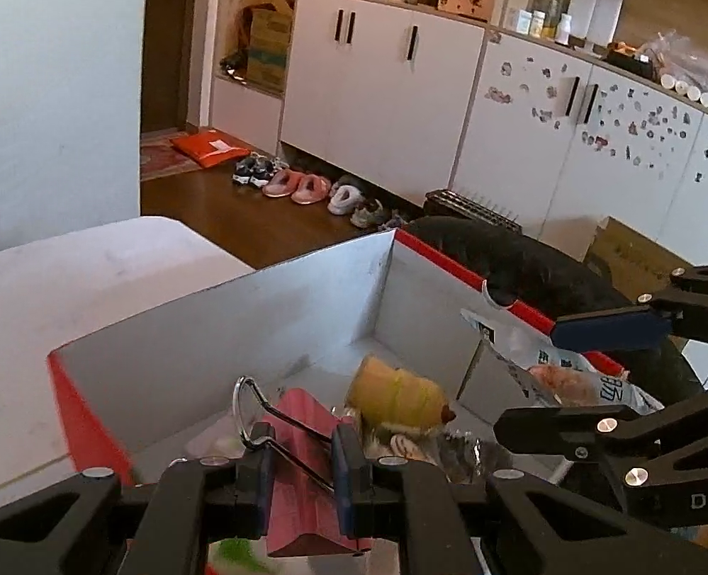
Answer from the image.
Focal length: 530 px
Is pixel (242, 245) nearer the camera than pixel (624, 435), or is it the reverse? Pixel (624, 435).
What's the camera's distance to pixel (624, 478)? 0.130 m.
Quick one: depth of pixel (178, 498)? 0.084 m.
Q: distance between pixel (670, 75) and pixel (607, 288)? 1.392 m.
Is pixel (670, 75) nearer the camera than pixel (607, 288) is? Nope.
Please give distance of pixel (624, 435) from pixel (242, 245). 2.024 m.
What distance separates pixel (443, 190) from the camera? 2.004 m.
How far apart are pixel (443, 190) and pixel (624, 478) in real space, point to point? 1.940 m.
